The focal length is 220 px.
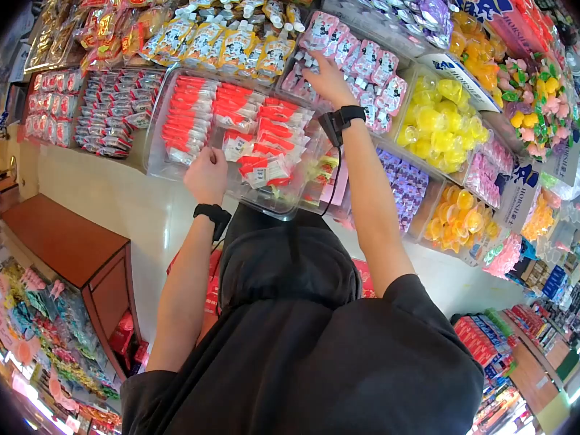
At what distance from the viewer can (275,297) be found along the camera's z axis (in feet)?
1.245

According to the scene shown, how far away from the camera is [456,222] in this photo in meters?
0.597

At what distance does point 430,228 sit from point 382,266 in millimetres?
498

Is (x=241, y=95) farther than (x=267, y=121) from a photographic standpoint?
No

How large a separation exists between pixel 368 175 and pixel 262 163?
257mm

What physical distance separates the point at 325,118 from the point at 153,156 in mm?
405

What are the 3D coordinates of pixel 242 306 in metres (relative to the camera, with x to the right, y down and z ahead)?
(-0.085, 0.158, 0.366)

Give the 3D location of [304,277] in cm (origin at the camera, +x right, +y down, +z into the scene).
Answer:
(2.7, 11.5, 41.4)

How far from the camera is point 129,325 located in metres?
1.518

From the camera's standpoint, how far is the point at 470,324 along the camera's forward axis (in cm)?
189.3

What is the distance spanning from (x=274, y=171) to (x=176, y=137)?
0.253m

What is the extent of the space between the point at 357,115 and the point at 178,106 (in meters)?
0.395

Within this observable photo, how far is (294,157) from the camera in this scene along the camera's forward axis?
504mm

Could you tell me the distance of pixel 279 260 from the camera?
47.1cm

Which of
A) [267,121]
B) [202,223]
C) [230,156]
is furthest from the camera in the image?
[230,156]

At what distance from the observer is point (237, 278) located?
45.4 centimetres

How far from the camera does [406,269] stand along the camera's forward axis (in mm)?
296

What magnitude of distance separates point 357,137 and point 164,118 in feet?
1.415

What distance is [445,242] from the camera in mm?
665

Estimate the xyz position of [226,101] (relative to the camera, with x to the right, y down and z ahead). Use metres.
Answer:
(-0.144, -0.257, 0.434)

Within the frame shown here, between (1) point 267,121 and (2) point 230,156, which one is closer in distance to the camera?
(1) point 267,121

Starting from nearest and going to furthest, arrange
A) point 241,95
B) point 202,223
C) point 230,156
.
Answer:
point 202,223, point 241,95, point 230,156

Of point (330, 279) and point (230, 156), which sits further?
point (230, 156)
